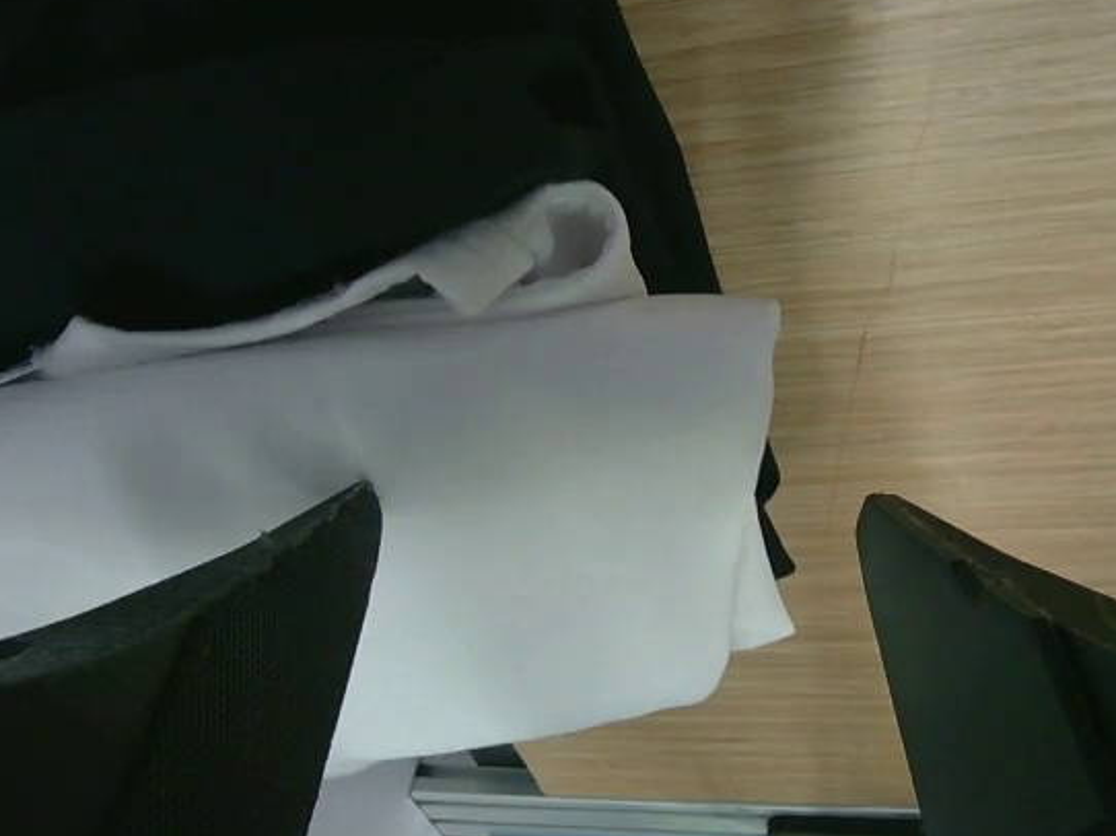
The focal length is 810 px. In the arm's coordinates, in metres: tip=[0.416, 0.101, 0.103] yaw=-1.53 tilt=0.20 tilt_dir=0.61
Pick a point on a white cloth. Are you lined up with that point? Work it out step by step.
White cloth: at (556, 458)
Going straight down, the gripper lands at: (629, 479)
Error right in the image ≈ -0.013 m
Error up in the image ≈ 0.007 m
Image right, in the arm's axes = (cos(yaw), sin(yaw)) = (cos(-1.53), sin(-1.53)) = (0.041, -0.999)
Image up, in the arm's axes = (-sin(yaw), cos(yaw)) = (0.999, 0.041)
Move = error right × image right + error up × image up = -0.013 × (0.041, -0.999) + 0.007 × (0.999, 0.041) = (0.006, 0.013) m
New position = tip + move = (0.416, 0.101) + (0.006, 0.013) = (0.422, 0.114) m
Distance to move = √(0.006² + 0.013²) = 0.014 m
Lined up (within 0.02 m)? 0.014 < 0.02, so yes
